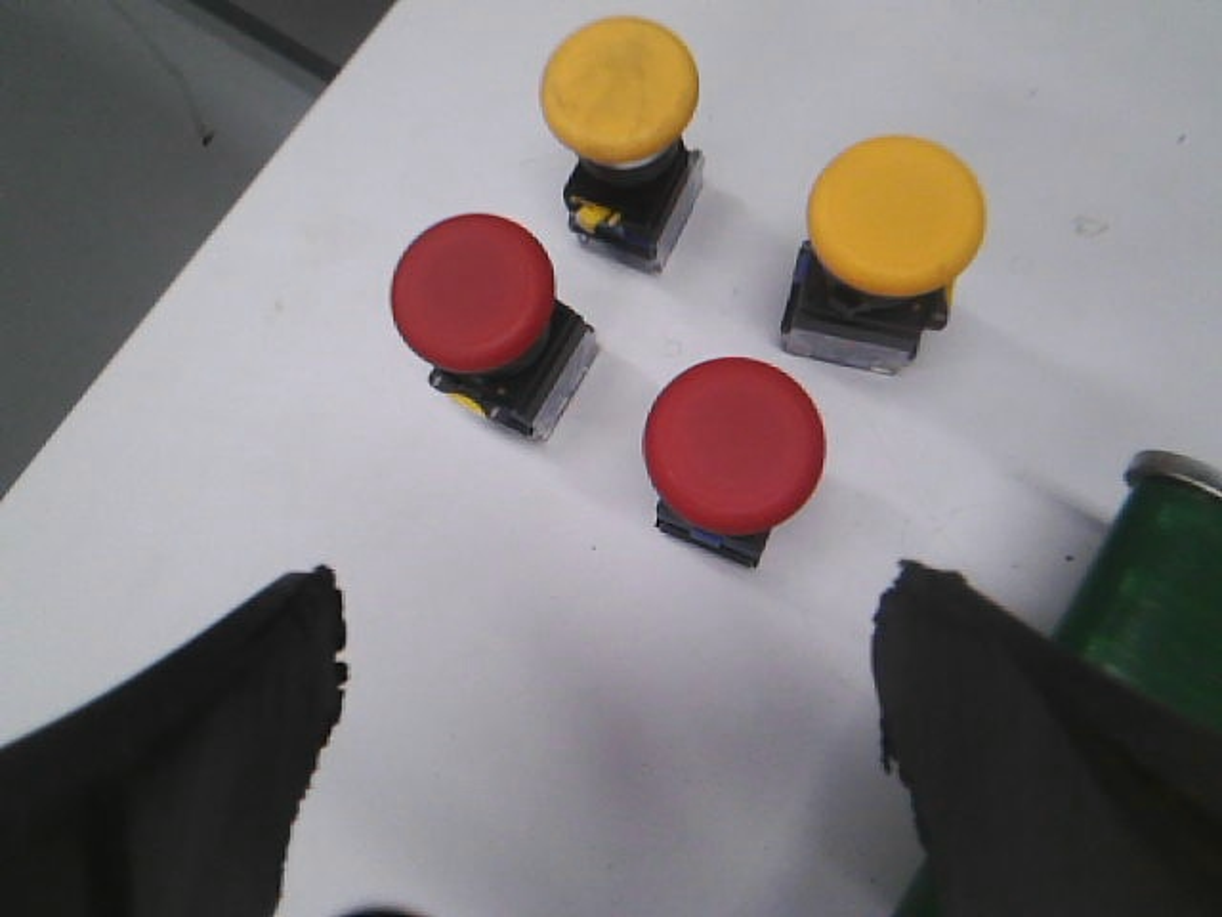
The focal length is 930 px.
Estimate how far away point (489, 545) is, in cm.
27.3
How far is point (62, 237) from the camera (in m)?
1.199
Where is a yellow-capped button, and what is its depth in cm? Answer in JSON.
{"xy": [621, 81], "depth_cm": 22.2}
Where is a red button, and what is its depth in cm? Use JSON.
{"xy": [736, 447], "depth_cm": 19.7}
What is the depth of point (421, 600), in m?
0.271
